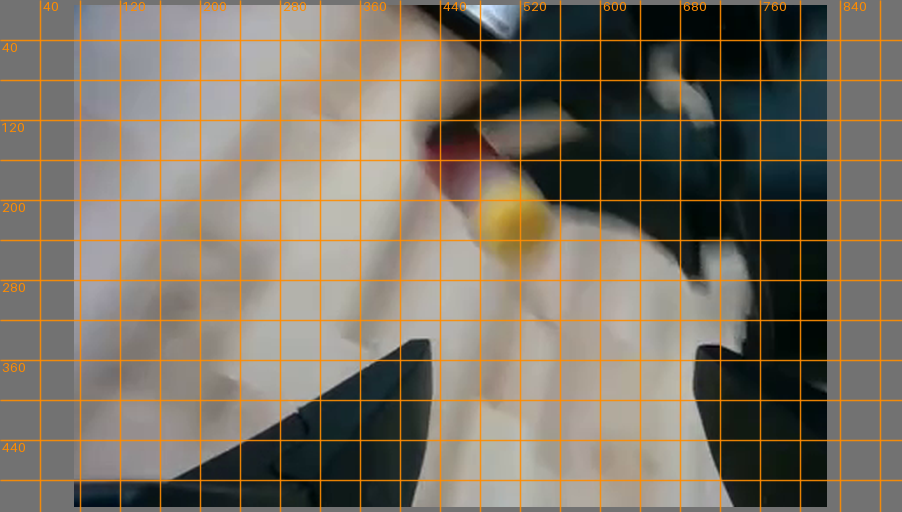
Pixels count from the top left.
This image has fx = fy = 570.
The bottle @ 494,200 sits 3.9 centimeters from the gripper's fingertips.
